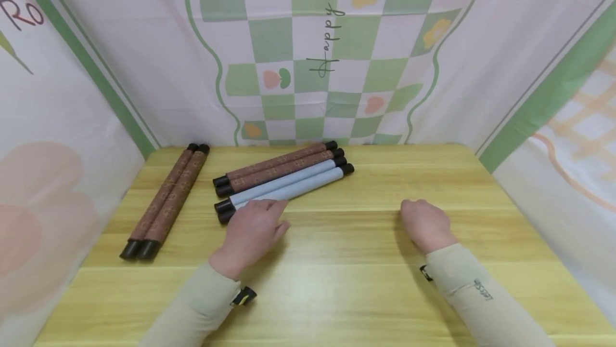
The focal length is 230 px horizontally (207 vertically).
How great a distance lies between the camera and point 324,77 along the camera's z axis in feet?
1.790

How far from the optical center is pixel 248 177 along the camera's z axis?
60.4 cm

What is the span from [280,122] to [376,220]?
0.389 m

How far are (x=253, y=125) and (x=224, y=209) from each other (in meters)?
0.285

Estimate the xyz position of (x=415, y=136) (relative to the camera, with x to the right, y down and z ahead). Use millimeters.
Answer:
(369, -129, 715)

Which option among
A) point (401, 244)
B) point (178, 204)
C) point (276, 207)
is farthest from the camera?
point (178, 204)

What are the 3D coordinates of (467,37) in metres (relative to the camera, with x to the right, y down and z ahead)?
(0.384, -0.338, 0.516)

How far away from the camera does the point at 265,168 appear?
626 millimetres

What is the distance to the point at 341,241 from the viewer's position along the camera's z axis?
0.513 meters

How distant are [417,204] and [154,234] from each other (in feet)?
1.823

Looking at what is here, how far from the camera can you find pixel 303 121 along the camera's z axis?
663mm

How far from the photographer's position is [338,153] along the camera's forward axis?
67.9cm

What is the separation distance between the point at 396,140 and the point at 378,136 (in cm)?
6.0

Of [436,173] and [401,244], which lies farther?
[436,173]

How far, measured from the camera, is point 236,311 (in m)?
0.415

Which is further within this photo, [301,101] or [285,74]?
[301,101]

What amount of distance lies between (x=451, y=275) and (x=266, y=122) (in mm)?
557

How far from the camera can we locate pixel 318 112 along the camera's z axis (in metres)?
0.635

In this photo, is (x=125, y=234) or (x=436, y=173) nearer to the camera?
(x=125, y=234)

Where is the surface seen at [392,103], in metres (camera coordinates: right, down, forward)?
(0.254, -0.207, 0.610)

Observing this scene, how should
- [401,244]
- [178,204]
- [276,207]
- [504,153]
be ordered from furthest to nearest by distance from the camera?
[504,153] → [178,204] → [401,244] → [276,207]

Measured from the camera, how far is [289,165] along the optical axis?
2.097 feet

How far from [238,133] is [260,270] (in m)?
0.435
